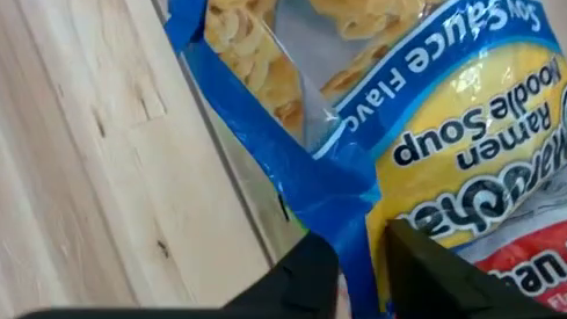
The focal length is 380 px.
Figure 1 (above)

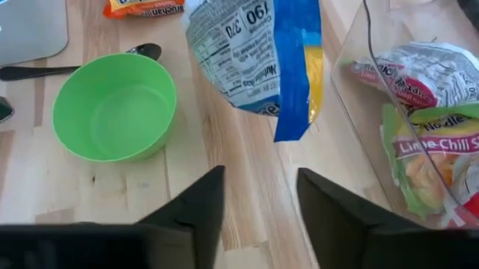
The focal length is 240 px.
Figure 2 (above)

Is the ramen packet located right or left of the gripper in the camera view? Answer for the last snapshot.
Right.
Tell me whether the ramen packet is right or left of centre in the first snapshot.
Right.
